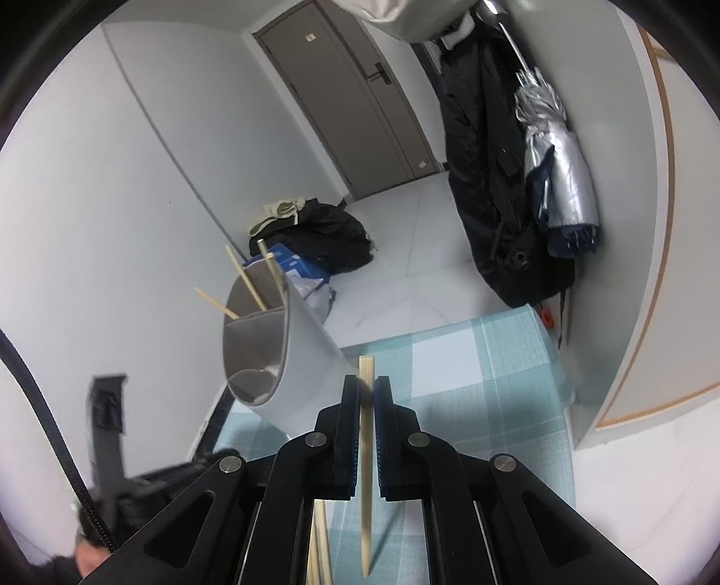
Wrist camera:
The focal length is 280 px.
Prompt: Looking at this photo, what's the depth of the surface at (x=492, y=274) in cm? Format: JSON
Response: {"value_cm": 41.9}

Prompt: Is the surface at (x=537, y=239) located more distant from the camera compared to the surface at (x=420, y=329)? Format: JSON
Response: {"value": false}

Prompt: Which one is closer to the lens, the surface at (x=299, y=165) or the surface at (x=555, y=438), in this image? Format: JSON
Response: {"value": "surface at (x=555, y=438)"}

